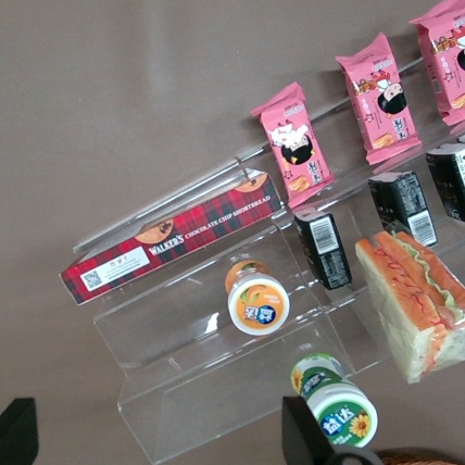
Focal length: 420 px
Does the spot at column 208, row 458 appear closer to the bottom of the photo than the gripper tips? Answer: yes
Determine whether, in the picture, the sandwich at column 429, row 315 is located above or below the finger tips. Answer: above
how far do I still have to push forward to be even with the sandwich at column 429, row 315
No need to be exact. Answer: ~15 centimeters
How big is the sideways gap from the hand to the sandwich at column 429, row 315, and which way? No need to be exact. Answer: 18 centimeters to the right
